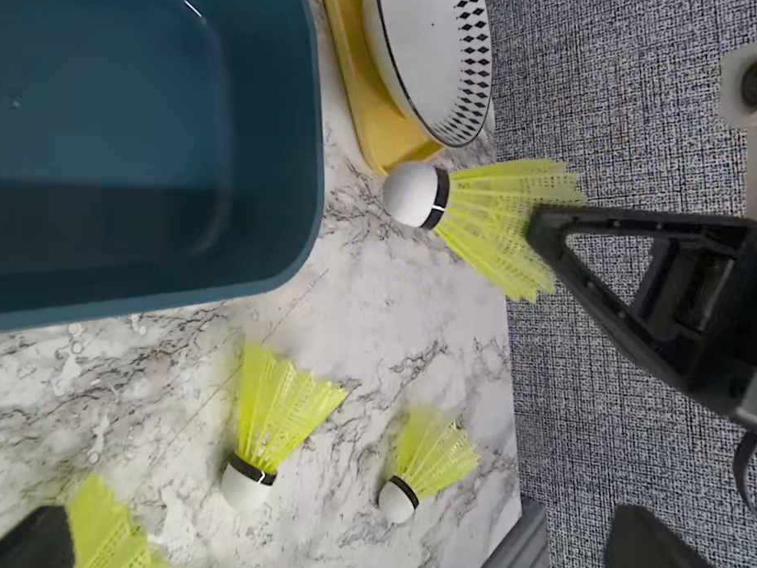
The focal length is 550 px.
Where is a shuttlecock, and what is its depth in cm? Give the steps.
Location: (287, 402)
Opposite edges: (228, 501), (297, 368)
Apparent size = sqrt((297 - 228)**2 + (501 - 368)**2) = 150 px
Physical size ~ 7.6 cm
Depth = focal length * physical size / apparent size = 550 * 7.6 / 150 = 27.9 cm
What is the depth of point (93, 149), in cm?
24.9
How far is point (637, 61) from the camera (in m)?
0.624
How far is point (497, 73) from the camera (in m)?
0.716
